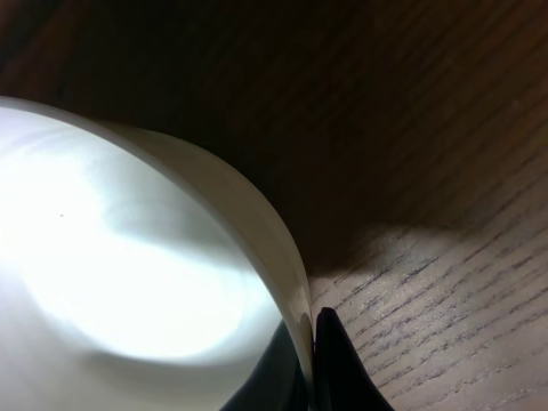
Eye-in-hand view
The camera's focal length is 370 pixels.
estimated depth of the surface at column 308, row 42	90 millimetres
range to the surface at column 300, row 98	95 millimetres
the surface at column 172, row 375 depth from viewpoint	127 millimetres
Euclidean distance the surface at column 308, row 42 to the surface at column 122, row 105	55 millimetres
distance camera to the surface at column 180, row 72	101 millimetres
